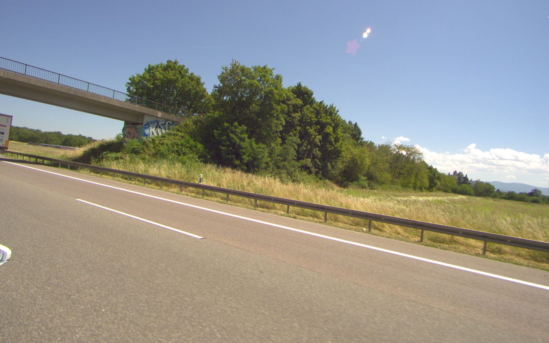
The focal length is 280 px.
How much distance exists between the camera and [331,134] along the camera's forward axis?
44.9 m

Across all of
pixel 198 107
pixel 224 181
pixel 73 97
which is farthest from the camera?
pixel 198 107

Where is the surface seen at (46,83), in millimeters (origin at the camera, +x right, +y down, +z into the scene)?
(-20865, -8395, 25661)

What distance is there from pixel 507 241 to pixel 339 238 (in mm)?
7848

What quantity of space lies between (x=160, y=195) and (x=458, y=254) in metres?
13.2

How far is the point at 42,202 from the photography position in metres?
8.22

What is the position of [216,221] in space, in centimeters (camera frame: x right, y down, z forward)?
(-191, 131, 916)

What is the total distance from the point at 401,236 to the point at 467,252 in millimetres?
2281

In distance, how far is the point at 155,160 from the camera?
28.1 meters

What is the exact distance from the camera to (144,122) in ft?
109

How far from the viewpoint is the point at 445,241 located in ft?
39.0

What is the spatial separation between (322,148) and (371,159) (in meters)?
13.0

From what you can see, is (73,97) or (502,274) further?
(73,97)

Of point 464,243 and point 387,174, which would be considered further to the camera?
point 387,174

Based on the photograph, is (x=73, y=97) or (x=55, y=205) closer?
(x=55, y=205)

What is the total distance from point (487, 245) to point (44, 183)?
1837 centimetres

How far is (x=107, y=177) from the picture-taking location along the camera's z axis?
23.2m

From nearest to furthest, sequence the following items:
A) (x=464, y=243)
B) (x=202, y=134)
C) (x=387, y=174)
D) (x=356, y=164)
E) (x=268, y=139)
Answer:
1. (x=464, y=243)
2. (x=202, y=134)
3. (x=268, y=139)
4. (x=356, y=164)
5. (x=387, y=174)

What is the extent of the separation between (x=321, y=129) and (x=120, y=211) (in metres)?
41.3

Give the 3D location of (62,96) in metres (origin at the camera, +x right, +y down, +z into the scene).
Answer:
(-21.25, -7.97, 28.10)

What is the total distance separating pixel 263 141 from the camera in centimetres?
3542

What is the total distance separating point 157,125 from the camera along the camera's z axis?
34.2 meters

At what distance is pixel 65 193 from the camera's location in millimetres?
10532
